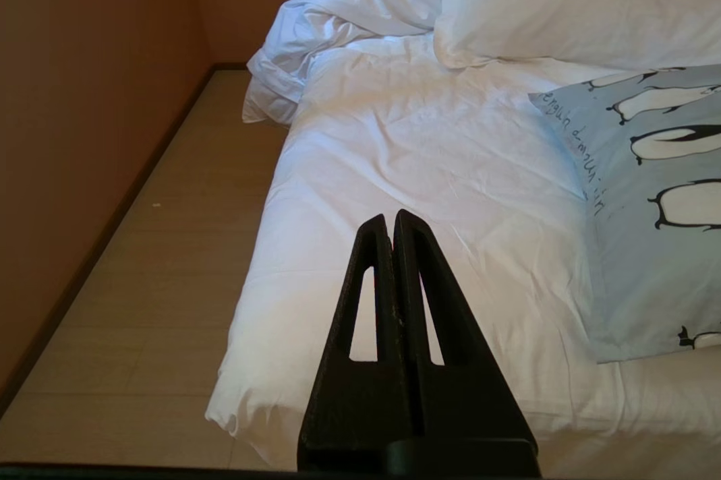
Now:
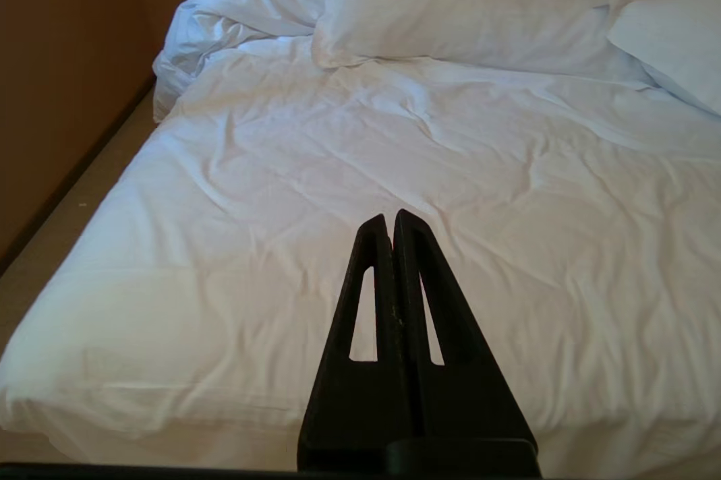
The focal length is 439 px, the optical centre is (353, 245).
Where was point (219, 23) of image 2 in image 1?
[330, 21]
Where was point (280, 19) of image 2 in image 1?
[390, 19]
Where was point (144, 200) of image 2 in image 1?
[328, 200]
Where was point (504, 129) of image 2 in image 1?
hidden
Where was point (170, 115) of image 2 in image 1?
[304, 114]
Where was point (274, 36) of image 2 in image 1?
[381, 36]
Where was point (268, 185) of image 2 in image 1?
[449, 185]
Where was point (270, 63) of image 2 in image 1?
[390, 62]
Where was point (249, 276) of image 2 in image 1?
[475, 278]
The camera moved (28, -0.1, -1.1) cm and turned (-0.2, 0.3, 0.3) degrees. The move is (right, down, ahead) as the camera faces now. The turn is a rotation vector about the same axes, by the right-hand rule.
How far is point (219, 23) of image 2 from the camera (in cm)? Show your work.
Same point in image 1: (330, 21)
Lens distortion: small
With the camera's turn undone = (330, 21) rotated by (0.2, -0.3, -0.3) degrees = (326, 19)
Shift in x = 326 - 219 = 107 px
Pixels from centre = 326 - 353 = -27 px
Depth = (focal length * move right - pixels from centre * move ahead) / shift = (439 * 28 - (-27) * (-1.1)) / 107 = (12292 - 29.7) / 107 = 12262.3 / 107 = 114.6 cm
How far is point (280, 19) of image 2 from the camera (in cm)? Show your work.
Same point in image 1: (390, 19)
Lens distortion: small
With the camera's turn undone = (390, 19) rotated by (0.2, -0.3, -0.3) degrees = (387, 17)
Shift in x = 387 - 280 = 107 px
Pixels from centre = 387 - 353 = 34 px
Depth = (focal length * move right - pixels from centre * move ahead) / shift = (439 * 28 - 34 * (-1.1)) / 107 = (12292 - (-37.4)) / 107 = 12329.4 / 107 = 115.2 cm
